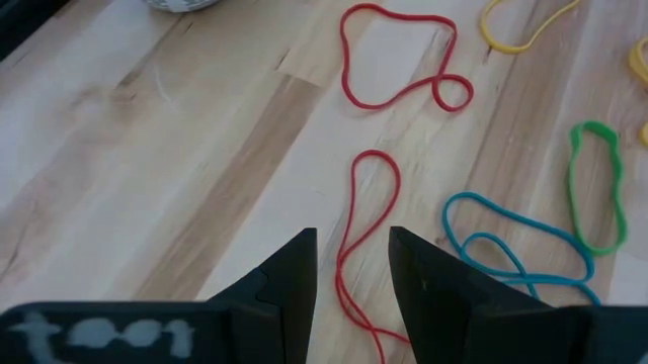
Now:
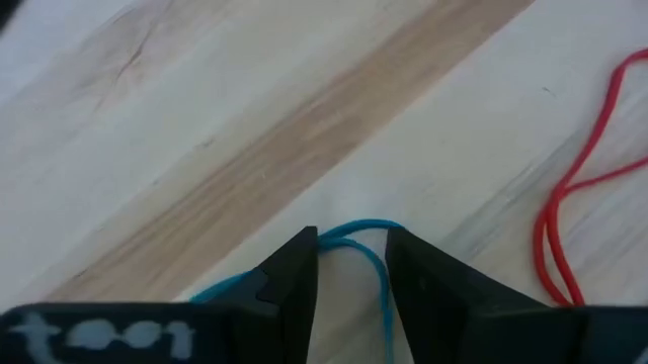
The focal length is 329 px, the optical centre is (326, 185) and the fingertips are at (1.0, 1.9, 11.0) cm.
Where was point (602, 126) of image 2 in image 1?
[353, 206]
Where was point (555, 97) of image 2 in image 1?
[324, 196]
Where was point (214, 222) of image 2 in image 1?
out of view
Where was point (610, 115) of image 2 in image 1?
[355, 198]
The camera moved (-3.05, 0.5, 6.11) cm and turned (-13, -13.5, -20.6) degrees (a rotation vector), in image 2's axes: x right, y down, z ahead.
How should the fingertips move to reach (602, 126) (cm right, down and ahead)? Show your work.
In image 1: (353, 206)
Lens distortion: small
Without the rotation = (353, 206) rotated by (13, 13.5, 20.6) degrees = (437, 155)
Disparity in x = 437 − 602 = -165 px
Pixels from centre = 437 − 326 = 111 px
Depth = (focal length × move right − pixels from centre × move ahead) ÷ disparity = (329 × (-3.05) − 111 × 6.11) ÷ (-165) = (-1003.45 − 678.21) ÷ (-165) = -1681.66 ÷ (-165) = 10.2 cm
Right of the camera = (x − centre x) × depth ÷ focal length = (602 − 326) × 10.2 ÷ 329 = 8.6 cm
Down from the camera = (y − centre y) × depth ÷ focal length = (126 − 185) × 10.2 ÷ 329 = -1.8 cm
Offset = (right, down, depth) − fingertips = (8.6, -1.8, 10.2) − (1.0, 1.9, 11.0) = (7.6, -3.7, -0.8) cm
If I closed now, would that point be between the fingertips? no
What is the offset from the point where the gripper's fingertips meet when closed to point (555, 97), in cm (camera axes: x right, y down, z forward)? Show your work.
In image 1: (324, 196)
Lens distortion: small
Without the rotation = (324, 196) rotated by (13, 13.5, 20.6) degrees = (412, 134)
Disparity in x = 412 − 555 = -143 px
Pixels from centre = 412 − 326 = 86 px
Depth = (focal length × move right − pixels from centre × move ahead) ÷ disparity = (329 × (-3.05) − 86 × 6.11) ÷ (-143) = (-1003.45 − 525.46) ÷ (-143) = -1528.91 ÷ (-143) = 10.7 cm
Right of the camera = (x − centre x) × depth ÷ focal length = (555 − 326) × 10.7 ÷ 329 = 7.4 cm
Down from the camera = (y − centre y) × depth ÷ focal length = (97 − 185) × 10.7 ÷ 329 = -2.9 cm
Offset = (right, down, depth) − fingertips = (7.4, -2.9, 10.7) − (1.0, 1.9, 11.0) = (6.4, -4.8, -0.3) cm
If I closed now, would that point be between the fingertips? no
